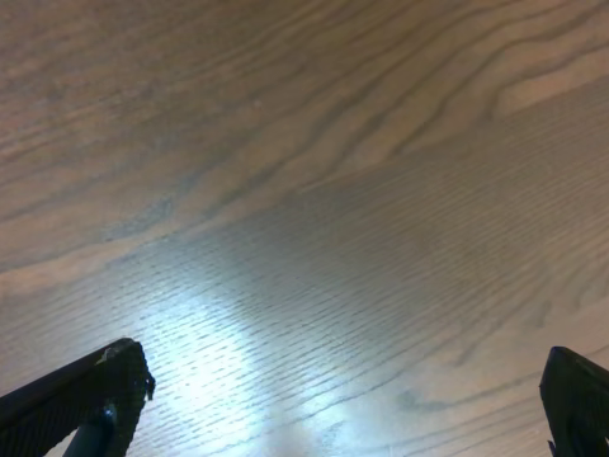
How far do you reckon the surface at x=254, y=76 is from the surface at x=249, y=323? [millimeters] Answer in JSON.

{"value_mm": 159}

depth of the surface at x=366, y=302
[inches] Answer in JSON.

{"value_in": 11.6}

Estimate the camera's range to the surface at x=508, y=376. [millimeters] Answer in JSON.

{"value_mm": 331}

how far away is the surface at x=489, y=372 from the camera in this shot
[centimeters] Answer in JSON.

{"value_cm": 32.7}

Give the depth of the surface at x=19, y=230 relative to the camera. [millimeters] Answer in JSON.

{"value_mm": 249}

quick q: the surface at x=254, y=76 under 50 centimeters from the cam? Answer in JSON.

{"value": true}

